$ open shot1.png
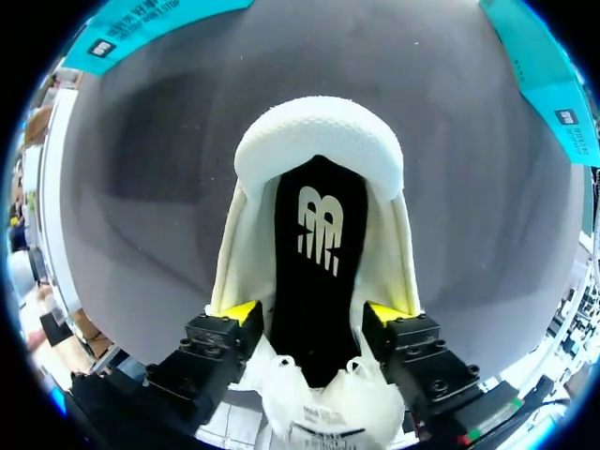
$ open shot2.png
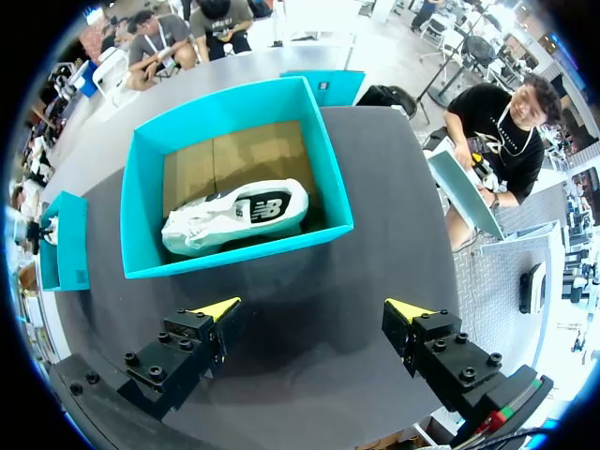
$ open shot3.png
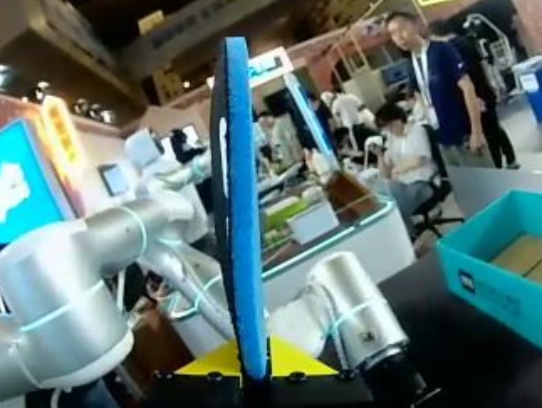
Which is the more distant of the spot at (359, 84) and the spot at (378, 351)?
spot at (359, 84)
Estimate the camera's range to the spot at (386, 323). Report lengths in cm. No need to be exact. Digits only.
47
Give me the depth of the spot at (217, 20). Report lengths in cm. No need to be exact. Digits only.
595
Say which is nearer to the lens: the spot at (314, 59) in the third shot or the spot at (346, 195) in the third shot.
spot at (346, 195) in the third shot
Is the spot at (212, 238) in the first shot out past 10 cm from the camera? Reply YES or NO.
YES
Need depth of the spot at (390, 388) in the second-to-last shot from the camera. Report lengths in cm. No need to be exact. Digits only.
35
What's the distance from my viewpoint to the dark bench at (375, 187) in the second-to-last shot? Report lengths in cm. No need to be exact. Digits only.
42
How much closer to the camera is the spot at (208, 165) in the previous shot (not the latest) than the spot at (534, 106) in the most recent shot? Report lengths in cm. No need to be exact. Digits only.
336
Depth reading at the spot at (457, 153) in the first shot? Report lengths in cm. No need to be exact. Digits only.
15
